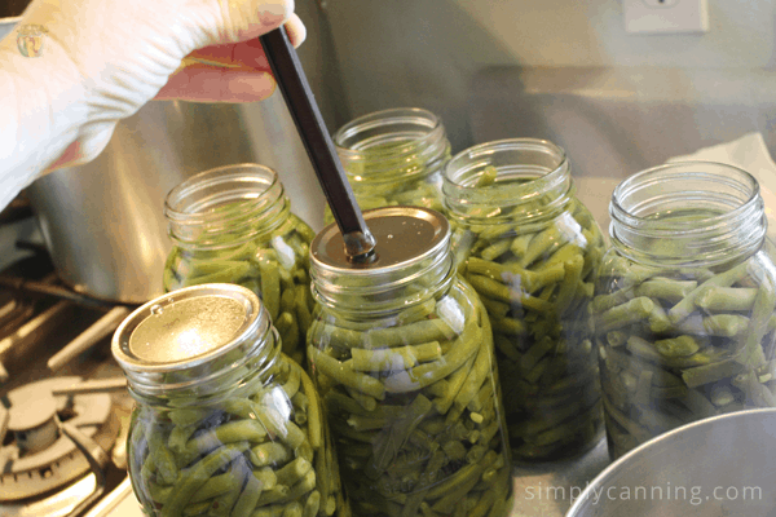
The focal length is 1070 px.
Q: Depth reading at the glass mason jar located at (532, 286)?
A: about 0.549 m
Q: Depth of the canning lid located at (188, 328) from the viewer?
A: about 0.495 m
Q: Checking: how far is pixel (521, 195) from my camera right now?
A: about 0.549 m
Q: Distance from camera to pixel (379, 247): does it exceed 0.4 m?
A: yes
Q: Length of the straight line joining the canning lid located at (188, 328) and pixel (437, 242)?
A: about 0.122 m
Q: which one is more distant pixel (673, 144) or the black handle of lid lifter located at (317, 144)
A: pixel (673, 144)
